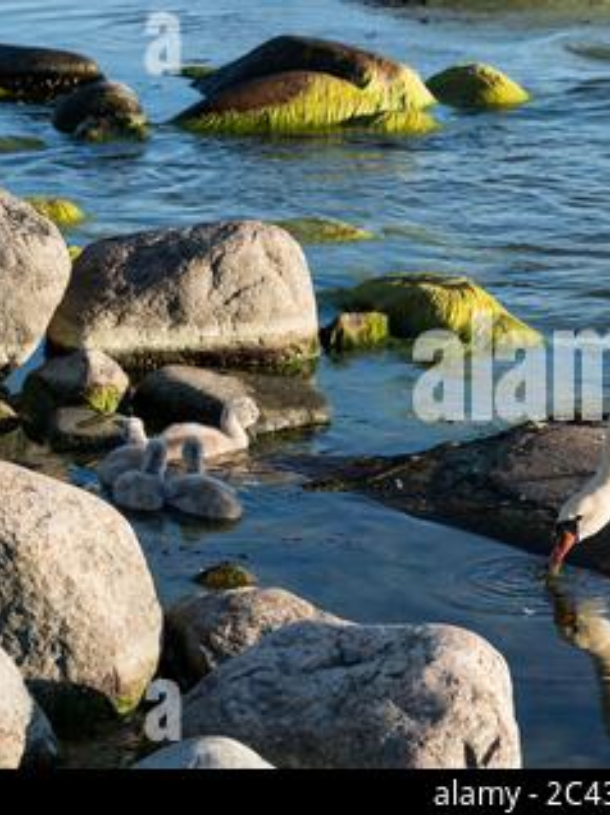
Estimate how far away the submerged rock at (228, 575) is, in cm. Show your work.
Edge pixels: (192, 581), (256, 577)
True size ≈ 28.2 cm
Size in the image = √((256 - 192)² + (581 - 577)²) = 64 px
Focal length ≈ 2060 px
Depth = focal length · true size / size in the image = 2060 · 28.2 / 64 = 907.7 cm
